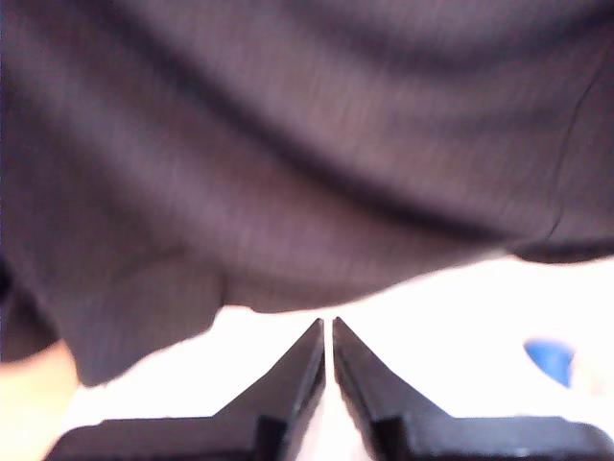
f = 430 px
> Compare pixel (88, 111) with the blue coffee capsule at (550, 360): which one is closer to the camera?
pixel (88, 111)
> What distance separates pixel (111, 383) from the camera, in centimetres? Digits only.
35.3
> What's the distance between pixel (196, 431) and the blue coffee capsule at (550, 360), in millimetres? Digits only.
350
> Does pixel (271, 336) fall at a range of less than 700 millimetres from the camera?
Yep.
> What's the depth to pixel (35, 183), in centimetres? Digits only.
30.8
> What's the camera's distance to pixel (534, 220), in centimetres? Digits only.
39.2
